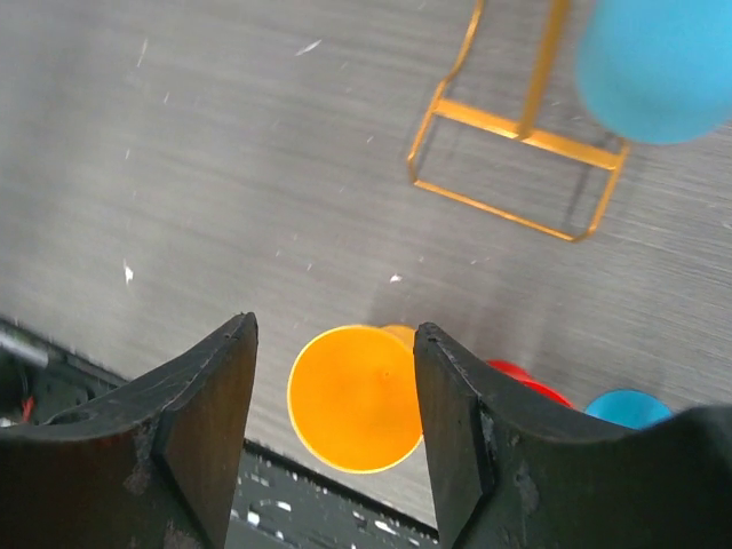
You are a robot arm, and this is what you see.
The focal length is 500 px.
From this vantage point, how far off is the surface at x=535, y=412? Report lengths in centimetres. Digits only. 8.2
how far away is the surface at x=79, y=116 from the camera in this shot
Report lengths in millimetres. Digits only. 528
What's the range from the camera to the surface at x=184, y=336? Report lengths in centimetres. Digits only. 48.4
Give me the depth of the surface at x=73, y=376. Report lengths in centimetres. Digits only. 50.1
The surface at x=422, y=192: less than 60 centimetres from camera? yep
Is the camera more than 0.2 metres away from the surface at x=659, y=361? yep
